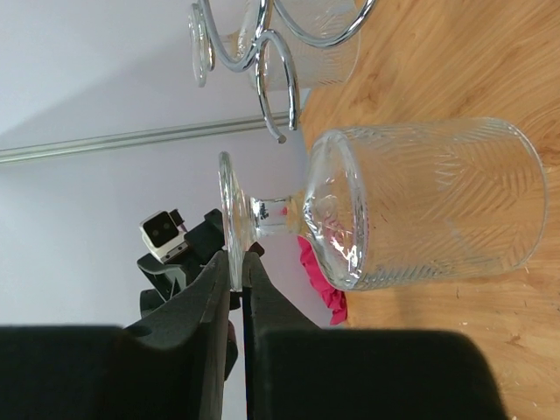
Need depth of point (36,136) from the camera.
It's about 34.4 in away.
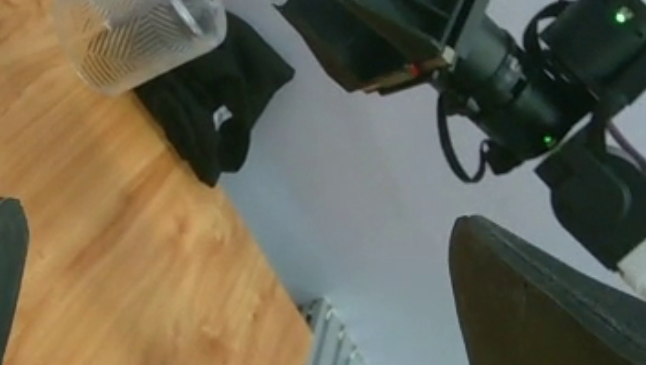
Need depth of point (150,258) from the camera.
It's about 24.8 in away.
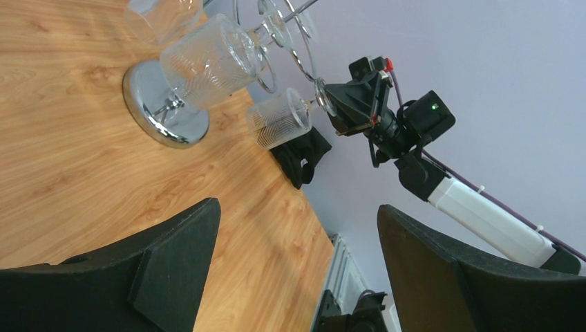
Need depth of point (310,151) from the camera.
It's about 28.1 in away.
